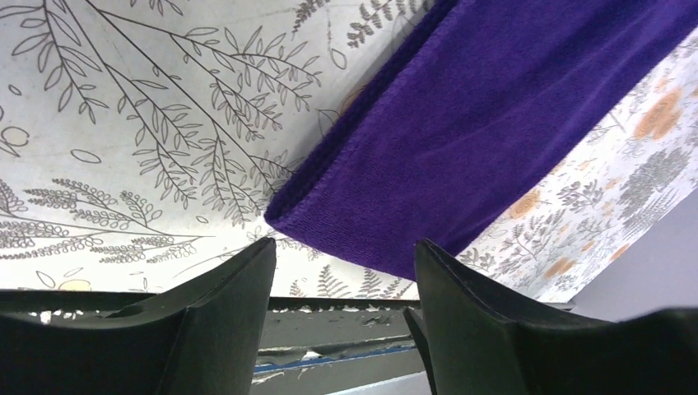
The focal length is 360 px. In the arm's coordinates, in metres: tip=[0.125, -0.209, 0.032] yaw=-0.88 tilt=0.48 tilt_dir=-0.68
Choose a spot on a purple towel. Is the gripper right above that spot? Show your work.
Purple towel: pixel (507, 73)
Going straight down, the gripper lands at: (322, 212)
Gap right in the picture: about 0.097 m
Gap up in the picture: about 0.045 m
Picture right, in the arm's axes = (cos(yaw), sin(yaw)) = (cos(-0.88), sin(-0.88)) = (0.637, -0.771)
Picture up, in the arm's axes = (-sin(yaw), cos(yaw)) = (0.771, 0.637)
Move = gap right * picture right + gap up * picture up = 0.097 * (0.637, -0.771) + 0.045 * (0.771, 0.637) = (0.096, -0.046) m
Goal = tip + move = (0.125, -0.209) + (0.096, -0.046) = (0.221, -0.255) m
Length of the move = sqrt(0.096^2 + (-0.046)^2) = 0.106 m
Lined up (within 0.02 m)? 0.106 >= 0.02, so no
